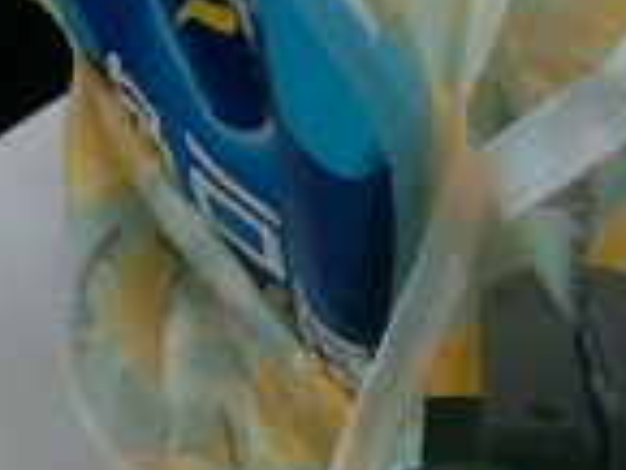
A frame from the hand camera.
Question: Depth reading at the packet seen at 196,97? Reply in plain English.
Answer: The camera is separated from the packet seen at 196,97 by 18.3 cm.

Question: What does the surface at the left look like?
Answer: Plain and pale grey

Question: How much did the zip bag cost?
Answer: Can't tell from the photo

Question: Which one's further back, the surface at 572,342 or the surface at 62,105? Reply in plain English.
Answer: Out of the surface at 572,342 and the surface at 62,105, the one further from the camera is the surface at 62,105.

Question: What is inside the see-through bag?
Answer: A shiny blue package with white lettering is in the bag.

